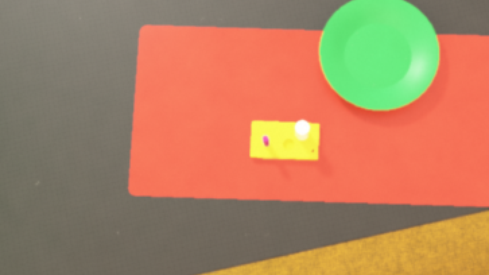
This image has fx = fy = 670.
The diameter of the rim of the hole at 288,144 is 2.0 centimetres.
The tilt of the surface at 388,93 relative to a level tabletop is 23°.
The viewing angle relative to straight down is 13°.
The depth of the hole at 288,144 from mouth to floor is 0.7 centimetres.
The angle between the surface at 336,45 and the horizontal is 25°.
